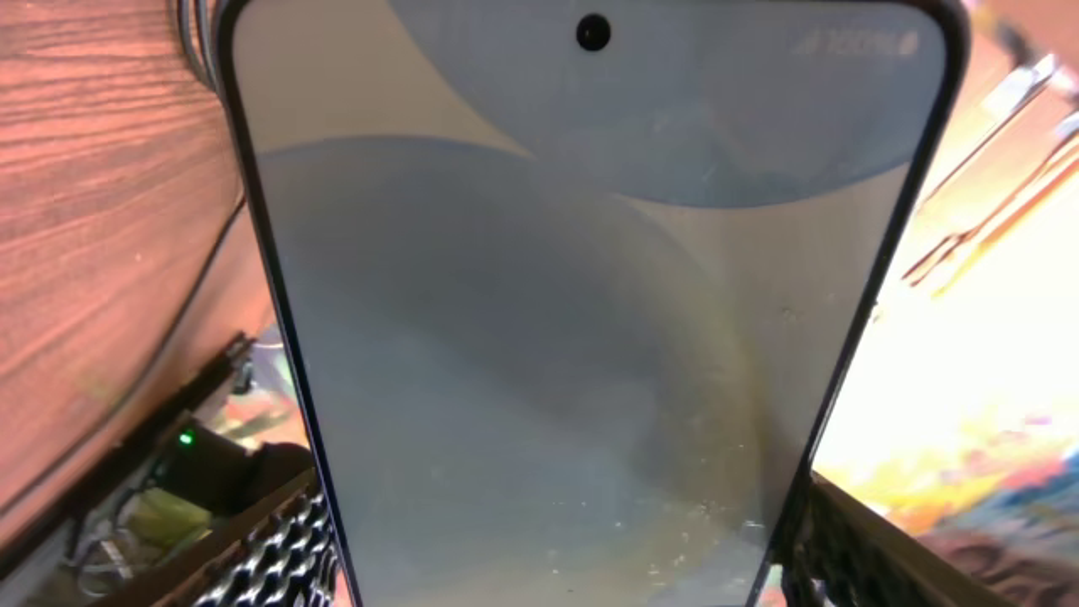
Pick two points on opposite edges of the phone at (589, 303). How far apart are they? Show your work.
Real size ≈ 7.4 cm
Opposite edges: (277, 303), (872, 303)
Size in the image = 872 − 277 = 595 px
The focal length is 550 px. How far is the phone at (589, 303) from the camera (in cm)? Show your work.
Distance = focal length × real size / size in the image = 550 × 7.4 / 595 = 6.8 cm
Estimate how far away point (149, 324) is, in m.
0.394
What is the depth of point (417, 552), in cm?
9.2
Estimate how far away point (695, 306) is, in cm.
6.9
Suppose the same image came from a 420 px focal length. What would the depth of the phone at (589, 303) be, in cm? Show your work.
Distance = focal length × real size / size in the image = 420 × 7.4 / 595 = 5.2 cm
